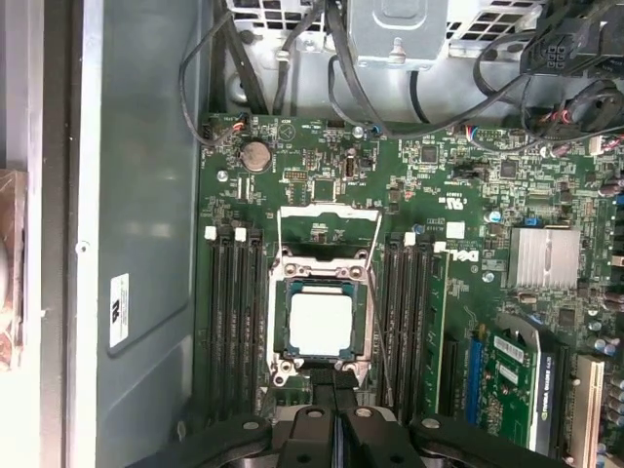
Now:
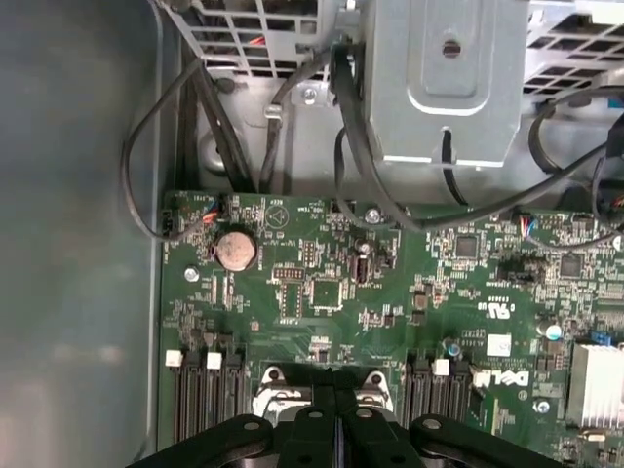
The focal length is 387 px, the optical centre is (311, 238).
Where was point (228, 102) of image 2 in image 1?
[249, 50]
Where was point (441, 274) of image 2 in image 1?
[410, 175]
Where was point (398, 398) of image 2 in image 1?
[379, 271]
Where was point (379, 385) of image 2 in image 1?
[364, 260]
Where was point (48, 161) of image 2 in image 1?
[147, 57]
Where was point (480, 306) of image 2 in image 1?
[440, 200]
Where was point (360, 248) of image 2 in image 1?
[348, 151]
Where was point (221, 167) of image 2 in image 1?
[244, 99]
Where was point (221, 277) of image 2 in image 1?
[245, 178]
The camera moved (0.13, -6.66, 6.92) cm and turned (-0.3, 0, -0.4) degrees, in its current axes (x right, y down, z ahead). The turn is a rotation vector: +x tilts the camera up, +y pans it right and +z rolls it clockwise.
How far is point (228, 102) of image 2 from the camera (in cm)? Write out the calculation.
Same point in image 1: (249, 50)
Lens distortion: small
Corrected for the turn = (249, 50) rotated by (0.3, 0, 0.4) degrees = (250, 47)
Shift in y = 47 − 102 = -55 px
Pixels from centre = 47 − 238 = -191 px
Depth = (focal length × move down − pixels from centre × move ahead) ÷ shift = (387 × (-6.66) − (-191) × 6.92) ÷ (-55) = (-2577.42 − (-1321.72)) ÷ (-55) = -1255.7 ÷ (-55) = 22.8 cm
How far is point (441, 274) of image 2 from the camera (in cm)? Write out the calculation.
Same point in image 1: (410, 175)
Lens distortion: small
Corrected for the turn = (410, 175) rotated by (0.3, 0, 0.4) degrees = (411, 174)
Shift in y = 174 − 274 = -100 px
Pixels from centre = 174 − 238 = -64 px
Depth = (focal length × move down − pixels from centre × move ahead) ÷ shift = (387 × (-6.66) − (-64) × 6.92) ÷ (-100) = (-2577.42 − (-442.88)) ÷ (-100) = -2134.54 ÷ (-100) = 21.3 cm
